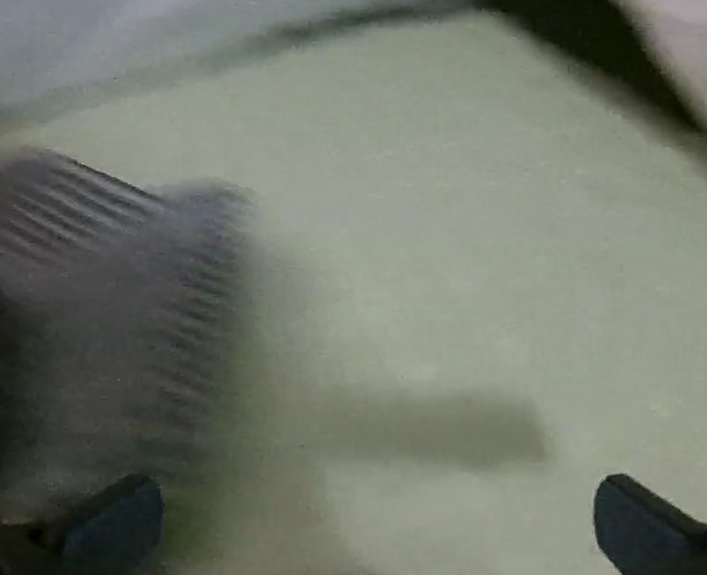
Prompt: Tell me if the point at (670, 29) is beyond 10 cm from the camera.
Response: Yes.

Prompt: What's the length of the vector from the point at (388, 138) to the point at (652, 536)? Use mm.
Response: 320

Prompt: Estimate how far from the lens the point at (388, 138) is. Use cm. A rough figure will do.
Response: 39

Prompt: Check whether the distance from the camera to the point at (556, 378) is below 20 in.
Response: Yes.

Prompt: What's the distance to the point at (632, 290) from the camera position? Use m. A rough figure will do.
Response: 0.28

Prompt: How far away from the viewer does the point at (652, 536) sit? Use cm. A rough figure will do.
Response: 10

